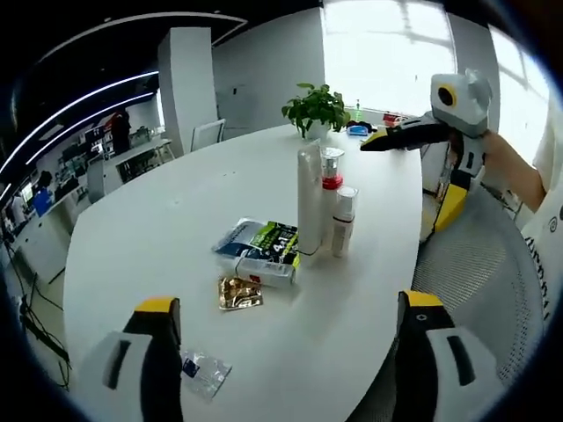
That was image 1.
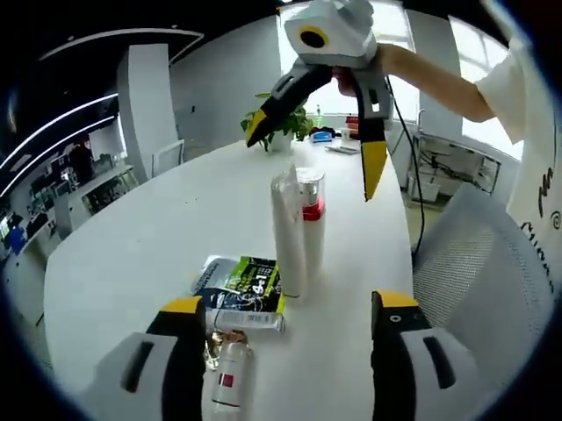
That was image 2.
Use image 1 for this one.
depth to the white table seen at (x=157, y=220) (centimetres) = 41.2
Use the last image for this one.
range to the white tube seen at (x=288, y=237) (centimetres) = 15.8
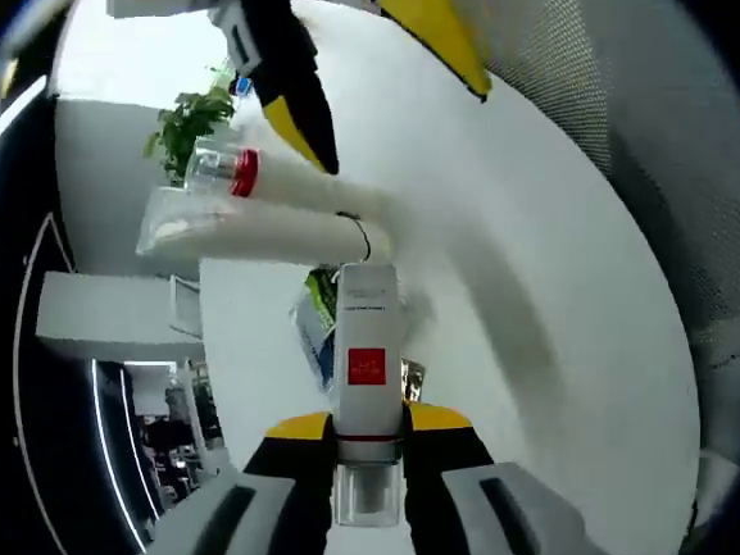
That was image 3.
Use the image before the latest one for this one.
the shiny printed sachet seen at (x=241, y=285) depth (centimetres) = 26.3
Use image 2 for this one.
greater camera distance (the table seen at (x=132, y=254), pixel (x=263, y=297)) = table seen at (x=132, y=254)
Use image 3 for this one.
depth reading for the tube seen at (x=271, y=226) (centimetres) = 15.3
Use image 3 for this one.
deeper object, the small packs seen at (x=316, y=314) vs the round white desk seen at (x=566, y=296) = small packs
